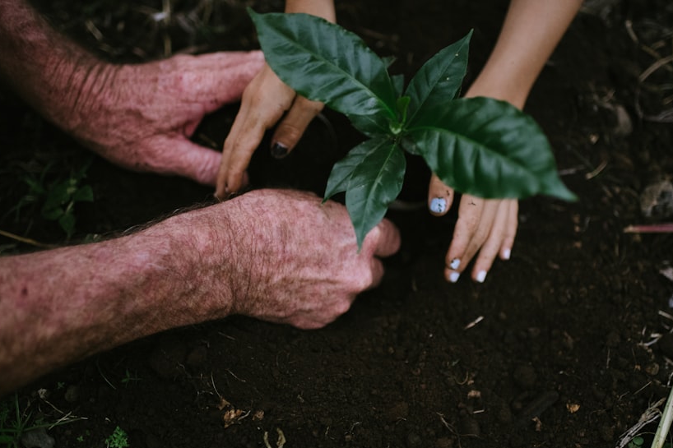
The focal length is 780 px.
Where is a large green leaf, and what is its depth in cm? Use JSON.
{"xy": [486, 150], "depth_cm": 49.5}
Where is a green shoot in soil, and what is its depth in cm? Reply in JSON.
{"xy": [408, 119], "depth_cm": 56.3}
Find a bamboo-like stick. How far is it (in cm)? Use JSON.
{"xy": [671, 405], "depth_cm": 65.2}
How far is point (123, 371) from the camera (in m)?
0.654
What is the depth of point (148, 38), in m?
0.863
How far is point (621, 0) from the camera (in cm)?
85.0
